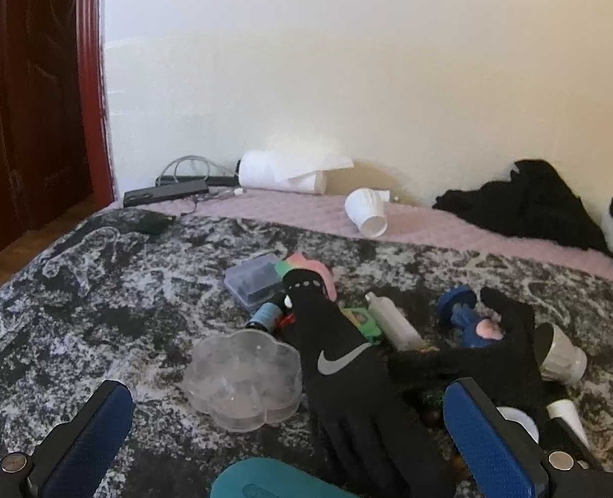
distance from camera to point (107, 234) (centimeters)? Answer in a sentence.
The camera sees point (107, 234) at a depth of 49.7 centimetres.
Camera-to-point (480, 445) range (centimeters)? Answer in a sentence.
In camera coordinates, point (480, 445) has a depth of 7.9 centimetres.
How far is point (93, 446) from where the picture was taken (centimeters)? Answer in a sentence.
The distance from the camera to point (93, 446) is 7.1 centimetres.
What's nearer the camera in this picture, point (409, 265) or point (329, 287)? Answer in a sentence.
Of point (409, 265) and point (329, 287), the shallower in depth is point (329, 287).
